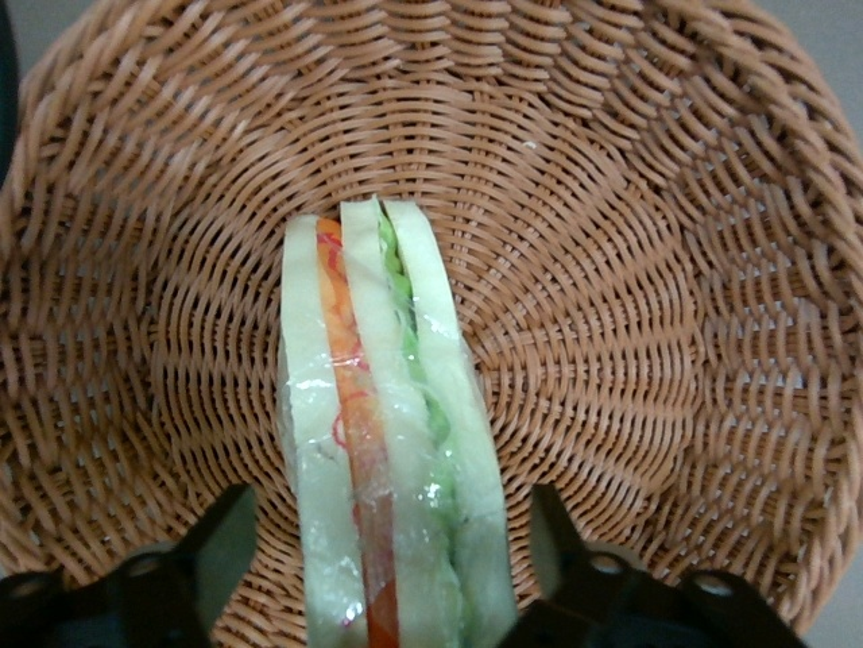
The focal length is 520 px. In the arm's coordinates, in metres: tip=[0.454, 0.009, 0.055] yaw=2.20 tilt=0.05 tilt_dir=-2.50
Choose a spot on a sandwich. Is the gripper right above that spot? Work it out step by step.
Sandwich: at (384, 461)
Where the gripper would land: (396, 498)
Gap right in the picture ≈ 0.000 m
Gap up in the picture ≈ 0.026 m
Picture right, in the arm's axes = (cos(yaw), sin(yaw)) = (cos(2.20), sin(2.20)) = (-0.589, 0.808)
Picture up, in the arm's axes = (-sin(yaw), cos(yaw)) = (-0.808, -0.589)
Move = gap right × picture right + gap up × picture up = 0.000 × (-0.589, 0.808) + 0.026 × (-0.808, -0.589) = (-0.021, -0.015) m
Target = tip + move = (0.454, 0.009) + (-0.021, -0.015) = (0.433, -0.006) m
Distance to move = √((-0.021)² + (-0.015)²) = 0.026 m
Lined up (within 0.02 m)? 0.026 ≥ 0.02, so no
